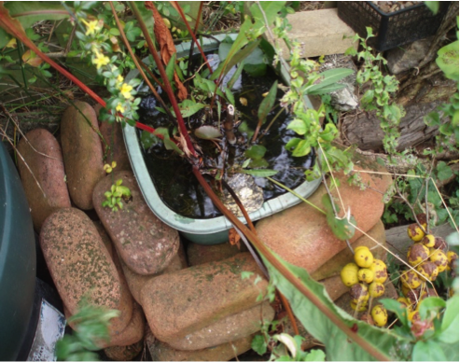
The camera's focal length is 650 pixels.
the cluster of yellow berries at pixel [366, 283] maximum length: 5.5 in.
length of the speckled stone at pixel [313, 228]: 9.6 in.
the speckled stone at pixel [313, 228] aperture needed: 4.4 in.
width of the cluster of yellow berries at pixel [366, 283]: 2.9 in.
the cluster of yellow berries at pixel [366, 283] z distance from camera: 45.0 in.
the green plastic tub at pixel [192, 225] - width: 13.2 in.
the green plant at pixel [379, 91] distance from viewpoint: 46.6 in.
